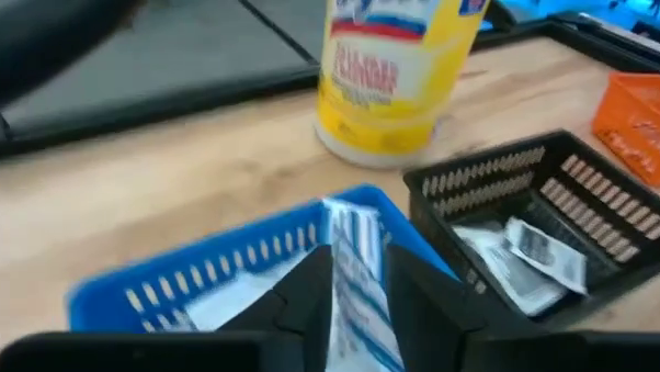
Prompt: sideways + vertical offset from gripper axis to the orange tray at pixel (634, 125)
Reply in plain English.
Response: Shift it 28.1 centimetres to the right and 0.9 centimetres up.

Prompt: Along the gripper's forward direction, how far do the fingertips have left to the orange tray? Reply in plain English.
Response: Around 24.3 centimetres to go.

